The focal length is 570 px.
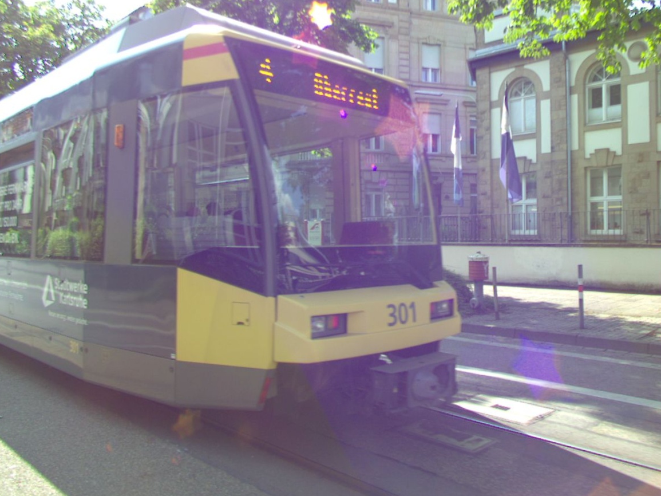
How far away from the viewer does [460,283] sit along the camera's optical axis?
4529 millimetres

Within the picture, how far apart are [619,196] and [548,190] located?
98.4 inches

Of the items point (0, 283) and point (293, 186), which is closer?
point (293, 186)

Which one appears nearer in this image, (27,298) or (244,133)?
(27,298)

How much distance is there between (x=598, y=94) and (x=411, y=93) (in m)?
18.3

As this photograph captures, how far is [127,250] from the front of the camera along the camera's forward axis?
14.9 ft

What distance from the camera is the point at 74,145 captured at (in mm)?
8833

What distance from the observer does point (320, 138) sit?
6.30 m

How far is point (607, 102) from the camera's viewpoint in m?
18.3

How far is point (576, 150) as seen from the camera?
18.7 meters

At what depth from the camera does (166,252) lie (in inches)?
175

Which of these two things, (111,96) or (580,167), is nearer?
(111,96)

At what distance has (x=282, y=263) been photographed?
11.7 feet

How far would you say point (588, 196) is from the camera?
18.6 metres

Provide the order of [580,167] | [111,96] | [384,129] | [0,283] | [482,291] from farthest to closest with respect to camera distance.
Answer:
[580,167]
[0,283]
[384,129]
[111,96]
[482,291]

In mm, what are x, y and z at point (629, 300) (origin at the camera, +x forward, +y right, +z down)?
(10598, 5846, 1014)

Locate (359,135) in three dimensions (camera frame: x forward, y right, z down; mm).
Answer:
(6020, 307, -1160)

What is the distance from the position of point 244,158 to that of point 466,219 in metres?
3.94

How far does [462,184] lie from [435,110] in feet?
2.15

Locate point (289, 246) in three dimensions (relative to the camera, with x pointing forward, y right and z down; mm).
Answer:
(3652, -251, -10)

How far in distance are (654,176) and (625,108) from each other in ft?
7.73

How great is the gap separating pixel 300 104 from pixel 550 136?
15666mm

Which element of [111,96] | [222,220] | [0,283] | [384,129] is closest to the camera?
[222,220]
